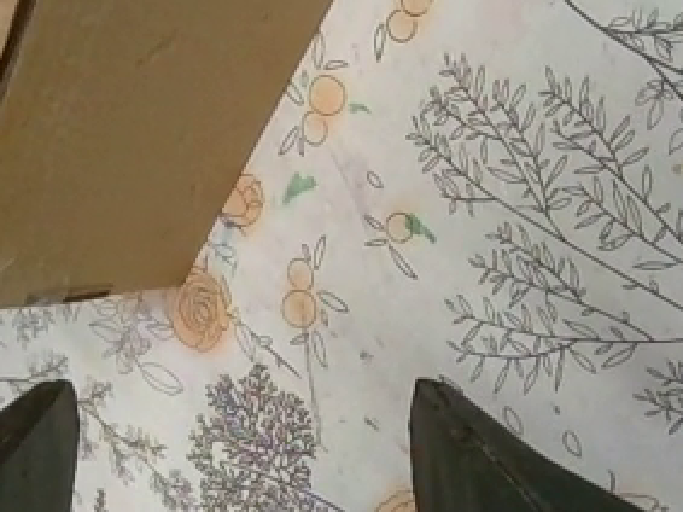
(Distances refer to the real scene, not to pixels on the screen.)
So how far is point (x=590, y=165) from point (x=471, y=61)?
The distance is about 1.6 inches.
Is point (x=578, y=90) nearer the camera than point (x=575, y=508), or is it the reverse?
Point (x=575, y=508) is closer.
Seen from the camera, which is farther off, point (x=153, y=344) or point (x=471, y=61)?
Point (x=153, y=344), by depth.
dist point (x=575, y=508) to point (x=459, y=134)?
Estimated: 6.1 inches.
